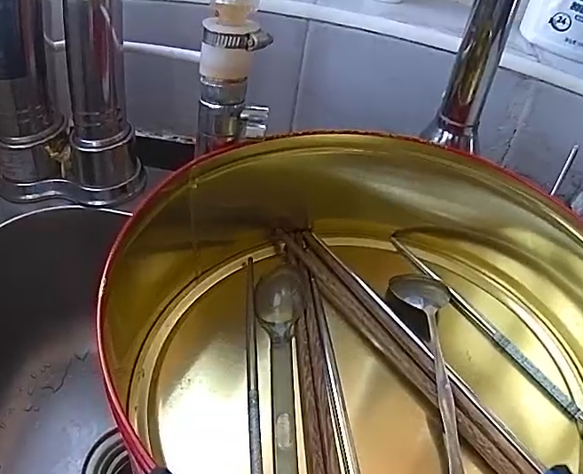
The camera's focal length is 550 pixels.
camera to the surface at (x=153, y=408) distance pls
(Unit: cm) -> 25.9 centimeters
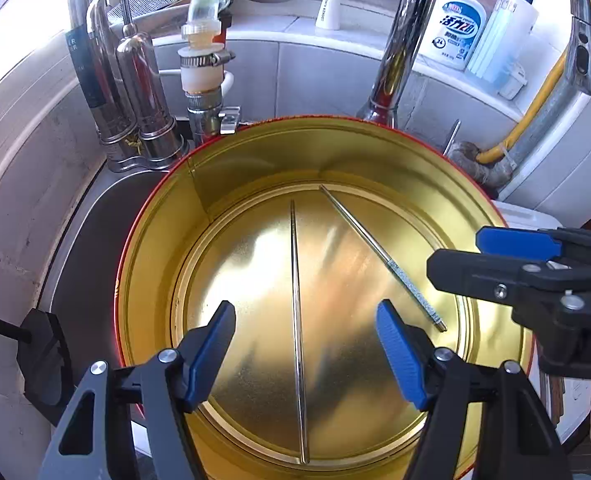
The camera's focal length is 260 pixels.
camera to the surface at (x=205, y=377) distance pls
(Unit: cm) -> 7.5 centimeters
